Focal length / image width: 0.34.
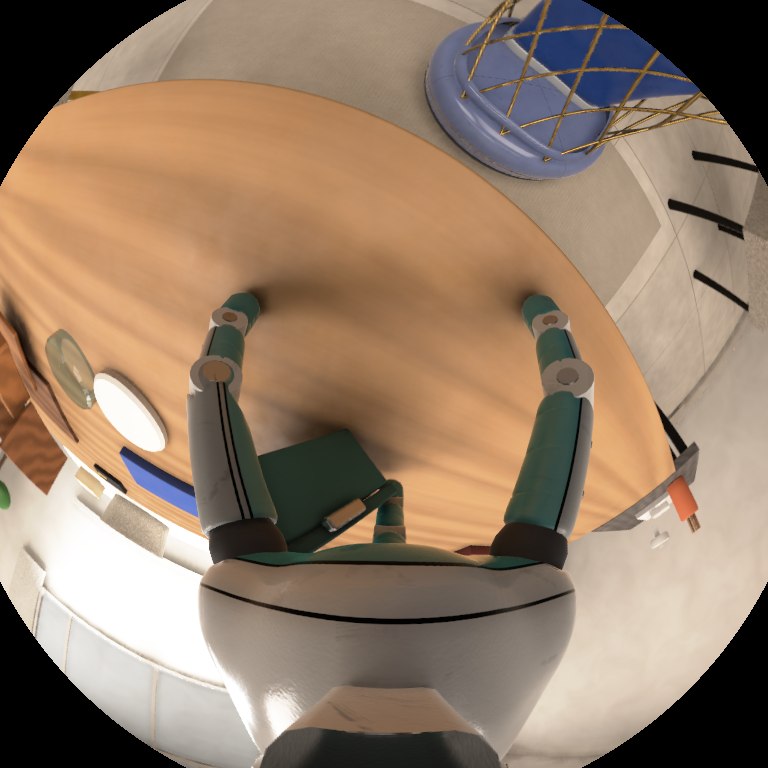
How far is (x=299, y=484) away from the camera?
0.386ft

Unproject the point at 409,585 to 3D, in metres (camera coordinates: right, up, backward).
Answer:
(0.003, -0.023, -0.023)

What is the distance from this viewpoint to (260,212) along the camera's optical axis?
8.9 centimetres

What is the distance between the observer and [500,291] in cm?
11.1

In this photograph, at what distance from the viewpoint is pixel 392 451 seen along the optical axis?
0.615 ft

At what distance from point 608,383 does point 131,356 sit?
0.368 meters

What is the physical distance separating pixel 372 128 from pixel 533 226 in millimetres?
81

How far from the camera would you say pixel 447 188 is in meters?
0.084

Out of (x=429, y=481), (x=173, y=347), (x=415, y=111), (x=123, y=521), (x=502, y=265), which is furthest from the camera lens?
(x=123, y=521)

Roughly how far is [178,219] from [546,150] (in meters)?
0.758

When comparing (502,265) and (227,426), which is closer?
(227,426)

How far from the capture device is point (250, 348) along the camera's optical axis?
134 mm

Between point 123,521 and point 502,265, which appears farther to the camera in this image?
point 123,521

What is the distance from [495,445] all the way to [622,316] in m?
1.319

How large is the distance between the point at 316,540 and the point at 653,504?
1352mm

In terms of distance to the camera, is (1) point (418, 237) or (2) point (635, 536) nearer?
(1) point (418, 237)

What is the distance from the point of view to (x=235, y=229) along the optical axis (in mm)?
93

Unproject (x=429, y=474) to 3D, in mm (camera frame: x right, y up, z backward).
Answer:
(38, -76, -207)

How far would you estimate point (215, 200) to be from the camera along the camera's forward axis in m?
0.082

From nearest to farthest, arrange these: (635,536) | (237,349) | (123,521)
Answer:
(237,349)
(123,521)
(635,536)

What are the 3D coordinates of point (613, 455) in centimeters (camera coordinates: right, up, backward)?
(26.0, -8.1, -20.6)

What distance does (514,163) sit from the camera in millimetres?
451

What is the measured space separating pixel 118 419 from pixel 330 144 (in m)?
0.306
